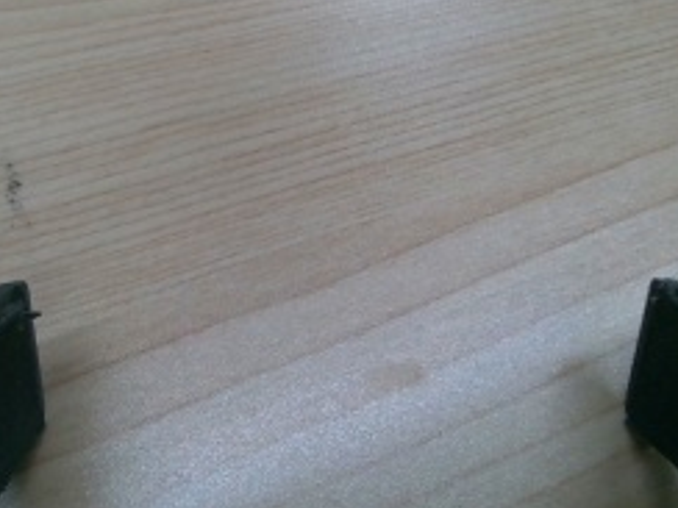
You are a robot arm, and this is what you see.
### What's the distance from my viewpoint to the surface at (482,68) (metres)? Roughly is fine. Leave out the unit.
0.13

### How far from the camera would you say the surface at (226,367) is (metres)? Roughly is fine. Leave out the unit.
0.10

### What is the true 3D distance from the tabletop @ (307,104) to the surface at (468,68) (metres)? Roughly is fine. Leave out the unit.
0.04

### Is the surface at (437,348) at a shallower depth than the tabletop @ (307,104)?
Yep

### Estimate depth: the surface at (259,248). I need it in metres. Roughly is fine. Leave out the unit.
0.11

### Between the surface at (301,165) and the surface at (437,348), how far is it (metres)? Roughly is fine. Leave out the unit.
0.04

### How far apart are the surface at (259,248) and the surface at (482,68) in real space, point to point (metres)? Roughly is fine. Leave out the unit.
0.06

